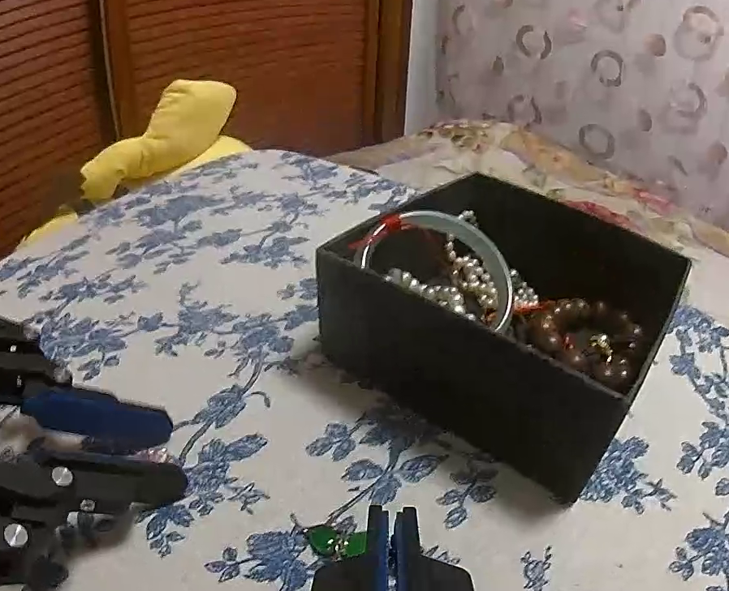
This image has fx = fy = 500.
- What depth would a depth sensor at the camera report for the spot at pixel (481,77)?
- 2.04 m
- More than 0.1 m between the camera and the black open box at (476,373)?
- Yes
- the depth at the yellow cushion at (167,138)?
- 0.61 m
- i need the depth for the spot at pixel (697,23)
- 1.34 m
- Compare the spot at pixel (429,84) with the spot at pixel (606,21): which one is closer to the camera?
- The spot at pixel (606,21)
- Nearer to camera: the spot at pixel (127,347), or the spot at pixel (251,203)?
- The spot at pixel (127,347)
